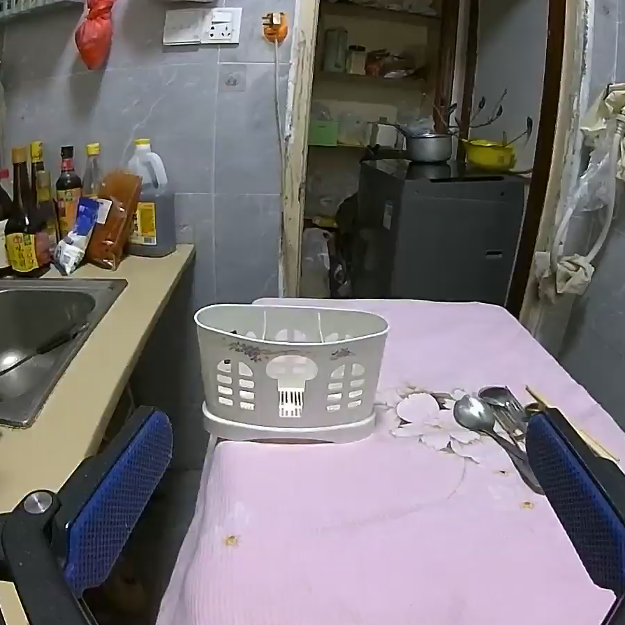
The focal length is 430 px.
Query: Moving the pink cloth at pixel (377, 572) toward the white utensil holder at pixel (284, 370): up or down, as seen in the picture?
Result: up
Query: Is the white utensil holder at pixel (284, 370) less than 7 centimetres wide from edge to edge?
Result: no
